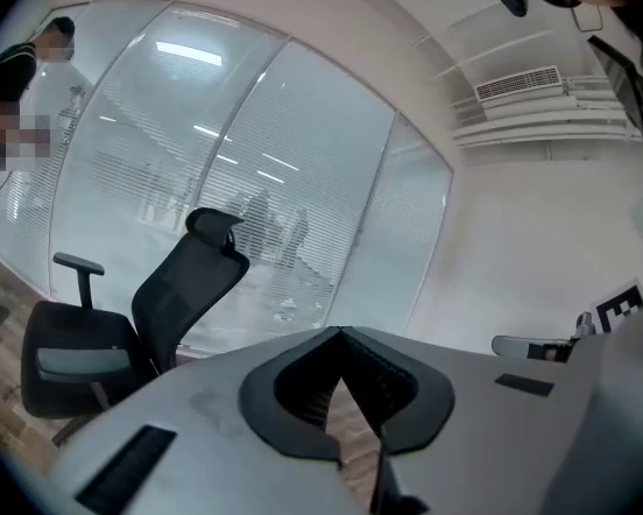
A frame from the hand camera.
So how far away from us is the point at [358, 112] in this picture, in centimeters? 105.0
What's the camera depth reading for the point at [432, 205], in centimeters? 157.8
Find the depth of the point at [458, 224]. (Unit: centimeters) 177.0
